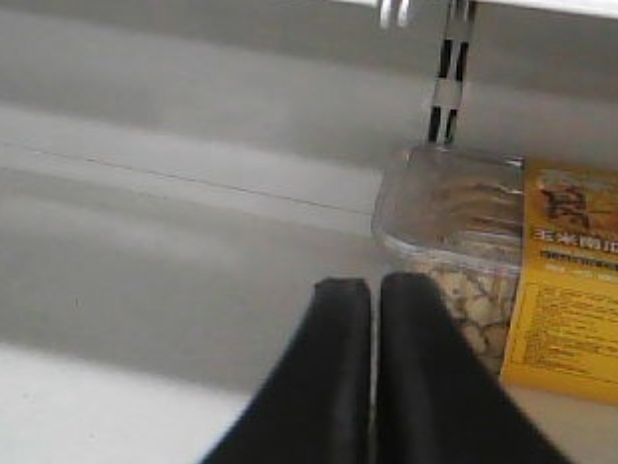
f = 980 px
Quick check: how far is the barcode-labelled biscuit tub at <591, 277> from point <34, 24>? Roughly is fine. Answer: roughly 0.44 meters
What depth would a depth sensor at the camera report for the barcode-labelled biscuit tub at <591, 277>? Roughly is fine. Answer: roughly 0.52 meters
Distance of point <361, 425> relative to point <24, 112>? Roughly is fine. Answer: roughly 0.70 meters
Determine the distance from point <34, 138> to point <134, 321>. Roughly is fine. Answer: roughly 0.21 meters
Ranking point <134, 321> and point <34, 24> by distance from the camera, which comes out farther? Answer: point <34, 24>
